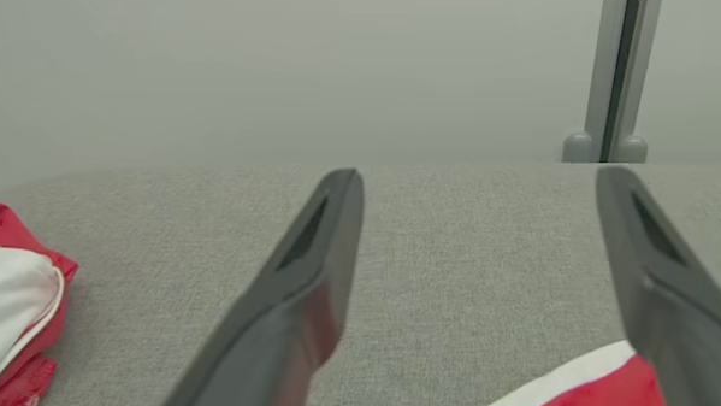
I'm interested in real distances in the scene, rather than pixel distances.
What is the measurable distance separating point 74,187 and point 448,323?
320mm

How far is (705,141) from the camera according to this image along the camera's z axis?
73.7 cm

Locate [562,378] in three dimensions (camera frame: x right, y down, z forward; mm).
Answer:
(91, 80, 260)

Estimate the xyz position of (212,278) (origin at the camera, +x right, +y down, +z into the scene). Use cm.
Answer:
(-7.9, 4.1, 35.8)

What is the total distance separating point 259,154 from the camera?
83.5 cm

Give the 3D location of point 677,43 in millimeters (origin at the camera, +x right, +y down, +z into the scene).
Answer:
(398, -200, 671)

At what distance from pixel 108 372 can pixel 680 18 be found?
682 millimetres

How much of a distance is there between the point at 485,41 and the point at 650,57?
0.21 m

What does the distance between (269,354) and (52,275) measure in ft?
0.85

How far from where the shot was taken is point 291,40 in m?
0.74

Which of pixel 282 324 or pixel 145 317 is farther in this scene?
pixel 145 317

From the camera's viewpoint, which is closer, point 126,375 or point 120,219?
point 126,375

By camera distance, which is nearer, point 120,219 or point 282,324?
point 282,324

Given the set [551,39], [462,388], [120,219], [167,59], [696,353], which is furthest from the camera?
[167,59]

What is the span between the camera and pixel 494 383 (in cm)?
27.3

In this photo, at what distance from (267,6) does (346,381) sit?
546mm

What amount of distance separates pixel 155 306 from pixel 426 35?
489mm

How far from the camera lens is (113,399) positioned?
0.968ft

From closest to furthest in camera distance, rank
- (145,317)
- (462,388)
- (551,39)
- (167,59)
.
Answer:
(462,388)
(145,317)
(551,39)
(167,59)

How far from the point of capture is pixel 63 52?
78.2cm

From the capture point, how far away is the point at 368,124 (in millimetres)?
793

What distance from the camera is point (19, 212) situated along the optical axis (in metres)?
0.46

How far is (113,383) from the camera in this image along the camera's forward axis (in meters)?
0.30
